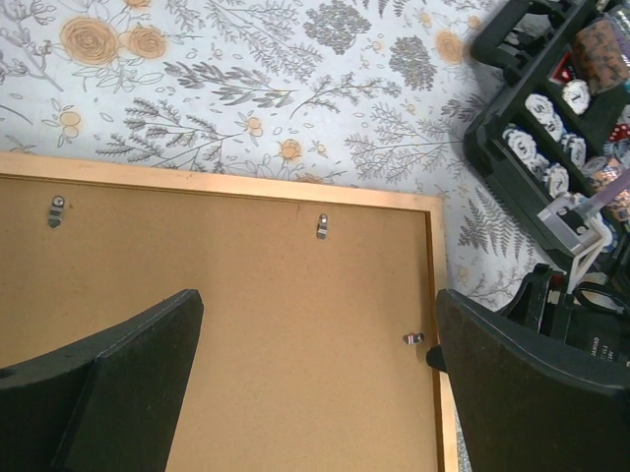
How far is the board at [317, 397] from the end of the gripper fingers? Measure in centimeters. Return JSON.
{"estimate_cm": 22.9}
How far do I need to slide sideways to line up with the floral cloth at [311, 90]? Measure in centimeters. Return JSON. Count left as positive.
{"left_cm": 1.2}
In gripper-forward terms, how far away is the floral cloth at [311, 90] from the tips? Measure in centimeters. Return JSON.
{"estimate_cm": 27.6}
